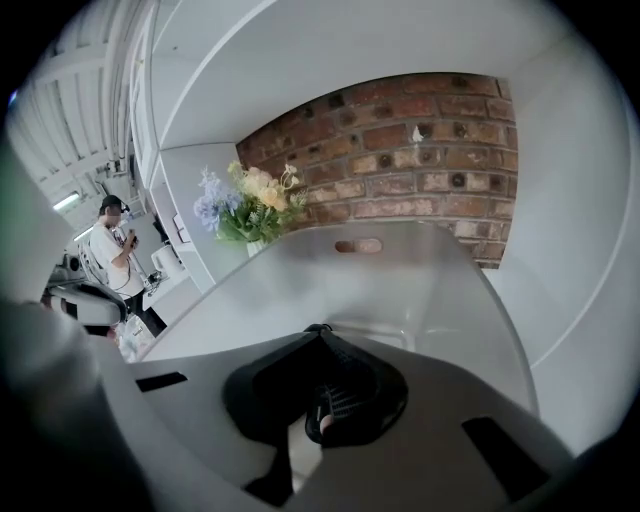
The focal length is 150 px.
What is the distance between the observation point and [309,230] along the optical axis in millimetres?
268

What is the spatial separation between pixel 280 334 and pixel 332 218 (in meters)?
0.349

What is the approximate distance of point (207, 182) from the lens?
0.761ft

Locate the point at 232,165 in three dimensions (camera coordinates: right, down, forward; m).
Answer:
(-0.201, -0.214, 0.285)

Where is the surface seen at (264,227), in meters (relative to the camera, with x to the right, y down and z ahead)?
(-0.128, -0.072, 0.329)

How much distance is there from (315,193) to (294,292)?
0.303 meters

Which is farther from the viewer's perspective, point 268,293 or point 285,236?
point 285,236

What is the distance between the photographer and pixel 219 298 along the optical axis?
0.158 m

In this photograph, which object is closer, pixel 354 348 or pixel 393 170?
pixel 354 348

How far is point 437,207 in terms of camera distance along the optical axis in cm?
30.9

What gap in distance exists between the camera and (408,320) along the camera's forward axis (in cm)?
26.8

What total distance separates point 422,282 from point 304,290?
22.0cm

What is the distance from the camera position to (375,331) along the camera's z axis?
12.10 inches

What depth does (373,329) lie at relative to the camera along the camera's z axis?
1.022 ft

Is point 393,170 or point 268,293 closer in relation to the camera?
point 268,293

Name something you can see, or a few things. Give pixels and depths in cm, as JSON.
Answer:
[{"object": "brick wall", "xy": [420, 151], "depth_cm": 26.3}]

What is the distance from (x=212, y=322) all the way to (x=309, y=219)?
0.415 metres

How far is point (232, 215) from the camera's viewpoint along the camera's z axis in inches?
11.75
